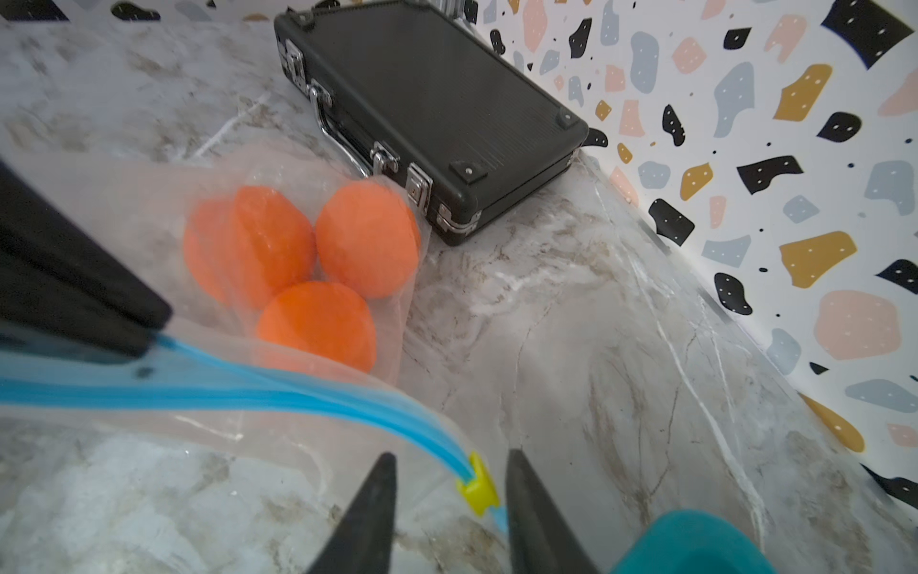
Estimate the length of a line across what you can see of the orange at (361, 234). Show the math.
Actual size ≈ 7.4 cm
Edges: (320, 213), (418, 264)
Size in the image = sqrt((418 - 320)^2 + (264 - 213)^2) = 110 px
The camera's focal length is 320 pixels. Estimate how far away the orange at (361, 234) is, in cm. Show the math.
Depth = focal length * actual size / size in the image = 320 * 7.4 / 110 = 21.5 cm
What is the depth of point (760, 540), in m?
0.23
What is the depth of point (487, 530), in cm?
20.3
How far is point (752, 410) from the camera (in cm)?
28.8
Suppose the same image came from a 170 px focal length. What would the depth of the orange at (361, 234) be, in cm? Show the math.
Depth = focal length * actual size / size in the image = 170 * 7.4 / 110 = 11.4 cm
